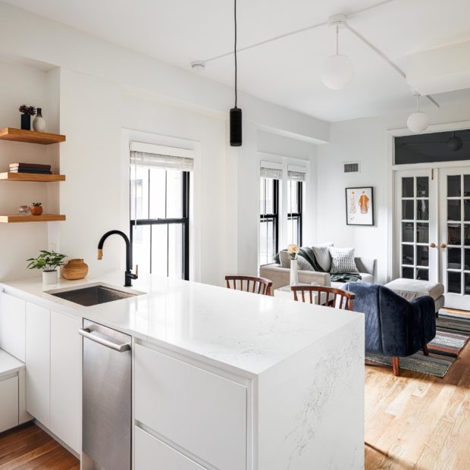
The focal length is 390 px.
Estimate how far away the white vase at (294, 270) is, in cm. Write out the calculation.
Endpoints: (293, 259), (294, 285)
Real span ~ 29.0 cm
Span in pixels = sqrt((294 - 293)**2 + (285 - 259)**2) = 26 px
Depth = focal length * real span / span in pixels = 390 * 29.0 / 26 = 435.0 cm
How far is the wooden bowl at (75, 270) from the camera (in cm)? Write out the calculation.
Endpoints: (61, 269), (88, 269)
Real span ~ 19.7 cm
Span in pixels = 88 - 61 = 27 px
Depth = focal length * real span / span in pixels = 390 * 19.7 / 27 = 284.6 cm
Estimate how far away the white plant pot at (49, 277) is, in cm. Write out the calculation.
Endpoints: (42, 277), (57, 277)
Real span ~ 10.6 cm
Span in pixels = 57 - 42 = 15 px
Depth = focal length * real span / span in pixels = 390 * 10.6 / 15 = 275.6 cm
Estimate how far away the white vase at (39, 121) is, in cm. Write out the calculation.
Endpoints: (39, 107), (38, 131)
Real span ~ 17.5 cm
Span in pixels = sqrt((39 - 38)**2 + (131 - 107)**2) = 24 px
Depth = focal length * real span / span in pixels = 390 * 17.5 / 24 = 284.4 cm
